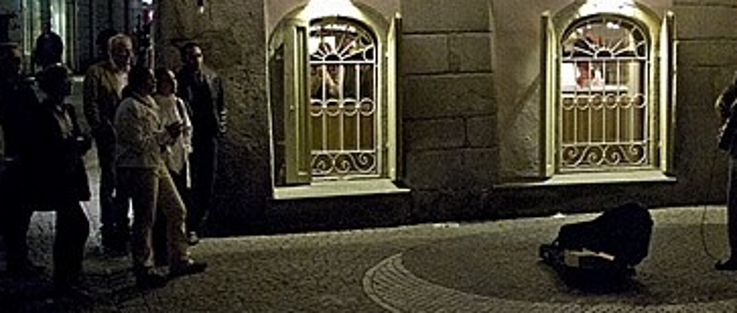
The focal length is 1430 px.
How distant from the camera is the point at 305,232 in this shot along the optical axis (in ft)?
45.0

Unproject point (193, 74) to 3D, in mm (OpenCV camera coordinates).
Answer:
(-1524, -720, 12708)

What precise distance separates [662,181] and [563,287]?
15.3ft

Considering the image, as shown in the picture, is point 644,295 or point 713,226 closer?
point 644,295

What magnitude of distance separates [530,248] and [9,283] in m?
4.38

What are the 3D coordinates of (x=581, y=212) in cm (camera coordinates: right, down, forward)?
(221, 58, 1476)

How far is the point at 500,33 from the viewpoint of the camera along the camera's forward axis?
14502 mm

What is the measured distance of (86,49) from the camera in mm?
45161

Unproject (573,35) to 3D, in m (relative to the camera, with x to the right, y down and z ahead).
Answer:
(2.14, -1.26, 14.90)

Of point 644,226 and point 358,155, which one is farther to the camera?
point 358,155

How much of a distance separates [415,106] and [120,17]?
4021cm

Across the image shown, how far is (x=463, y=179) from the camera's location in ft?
47.0

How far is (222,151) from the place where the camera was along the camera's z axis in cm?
1362

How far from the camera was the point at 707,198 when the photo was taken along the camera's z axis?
1514 cm

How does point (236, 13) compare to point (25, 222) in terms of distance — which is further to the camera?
point (236, 13)

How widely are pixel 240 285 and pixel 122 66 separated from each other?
8.64 feet

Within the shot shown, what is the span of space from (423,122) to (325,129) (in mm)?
995

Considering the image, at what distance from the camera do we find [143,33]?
4241 centimetres

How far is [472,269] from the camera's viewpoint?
37.8 ft

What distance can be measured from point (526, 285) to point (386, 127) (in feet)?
13.3

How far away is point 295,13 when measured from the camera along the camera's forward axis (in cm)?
1397
